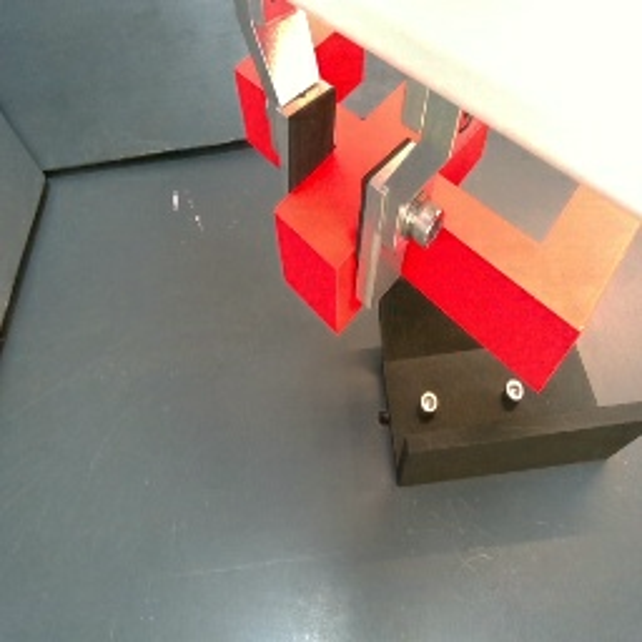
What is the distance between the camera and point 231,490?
9.15 inches

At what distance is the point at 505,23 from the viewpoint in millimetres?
63

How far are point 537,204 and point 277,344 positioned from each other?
0.703 ft

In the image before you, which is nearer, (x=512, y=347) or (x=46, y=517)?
(x=512, y=347)

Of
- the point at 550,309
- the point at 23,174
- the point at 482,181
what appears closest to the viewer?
the point at 550,309

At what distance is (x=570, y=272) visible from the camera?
0.129 m

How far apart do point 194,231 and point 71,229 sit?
0.360 ft

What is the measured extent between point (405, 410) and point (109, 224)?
0.869 feet

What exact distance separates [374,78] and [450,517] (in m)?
0.265

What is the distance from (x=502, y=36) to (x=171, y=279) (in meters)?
0.274

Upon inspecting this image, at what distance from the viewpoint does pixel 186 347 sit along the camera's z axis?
274 millimetres

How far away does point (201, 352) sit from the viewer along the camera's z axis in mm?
271

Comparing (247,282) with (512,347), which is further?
(247,282)

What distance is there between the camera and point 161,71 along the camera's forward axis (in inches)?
13.15

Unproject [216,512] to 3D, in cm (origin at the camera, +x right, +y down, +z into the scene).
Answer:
(-5.6, 8.3, 22.8)

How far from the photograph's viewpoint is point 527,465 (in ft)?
0.705

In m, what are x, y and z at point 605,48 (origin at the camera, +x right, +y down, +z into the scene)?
(0.041, -0.029, 0.055)

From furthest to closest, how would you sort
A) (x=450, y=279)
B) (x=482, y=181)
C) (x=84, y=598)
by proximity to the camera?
(x=482, y=181) → (x=84, y=598) → (x=450, y=279)

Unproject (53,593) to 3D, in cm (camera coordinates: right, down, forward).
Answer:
(-14.5, 11.3, 21.8)

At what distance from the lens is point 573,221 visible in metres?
0.137

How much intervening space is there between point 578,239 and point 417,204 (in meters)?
0.059

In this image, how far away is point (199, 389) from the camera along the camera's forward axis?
0.853 feet

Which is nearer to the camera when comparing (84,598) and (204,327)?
(84,598)
